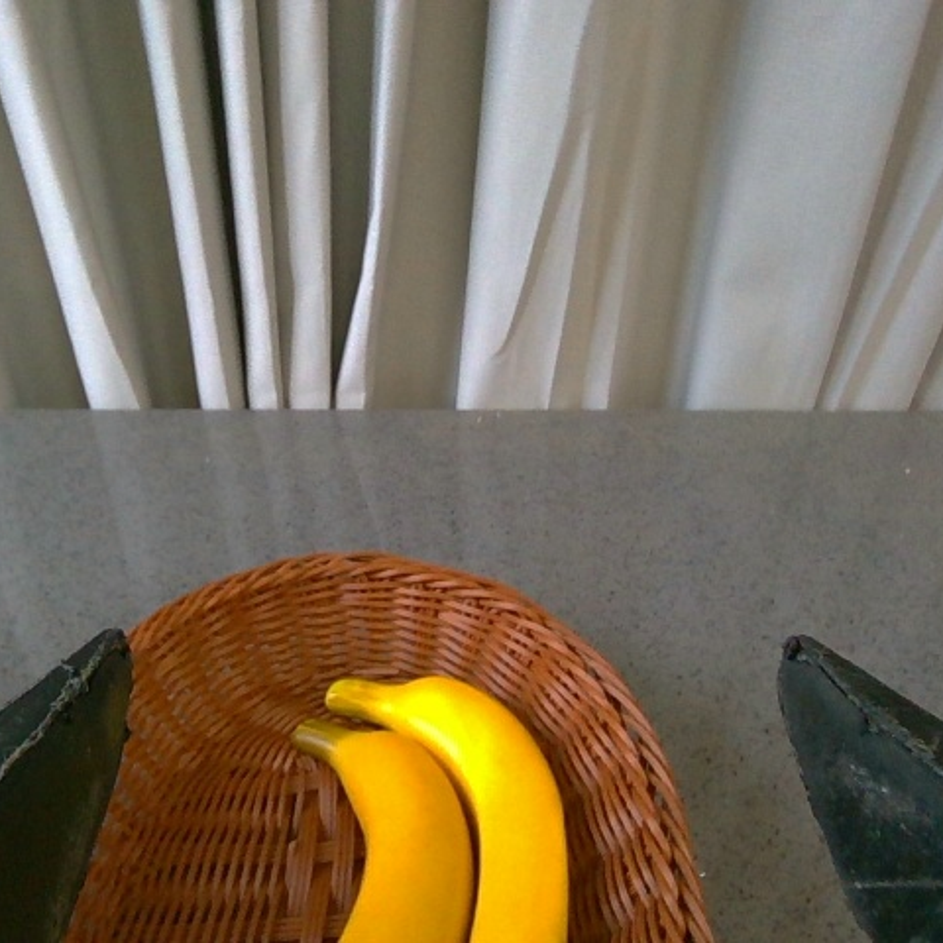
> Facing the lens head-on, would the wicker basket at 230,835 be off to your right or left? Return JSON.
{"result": "right"}
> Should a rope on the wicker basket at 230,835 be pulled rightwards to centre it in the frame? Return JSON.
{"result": "yes"}
